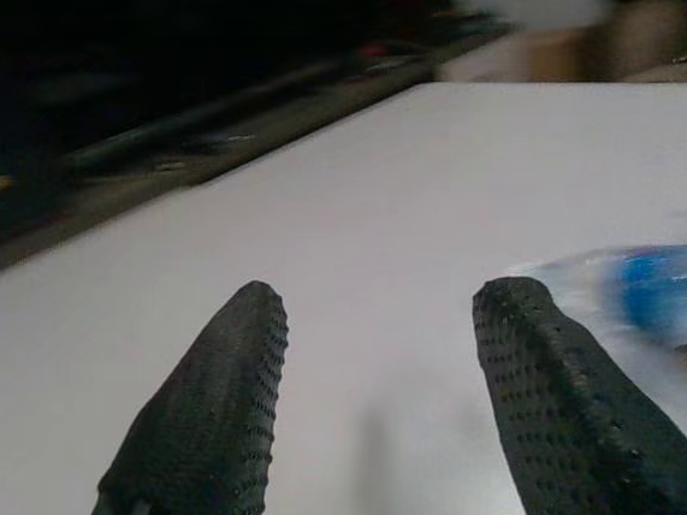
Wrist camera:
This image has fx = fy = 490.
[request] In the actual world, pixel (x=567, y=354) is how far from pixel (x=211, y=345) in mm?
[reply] 52mm
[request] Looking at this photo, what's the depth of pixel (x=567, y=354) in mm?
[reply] 70mm
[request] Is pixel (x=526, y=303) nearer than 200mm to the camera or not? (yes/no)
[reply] yes
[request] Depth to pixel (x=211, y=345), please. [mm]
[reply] 74mm
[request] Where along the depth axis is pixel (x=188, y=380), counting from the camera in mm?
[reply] 67mm
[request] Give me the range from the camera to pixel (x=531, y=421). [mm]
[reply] 76mm
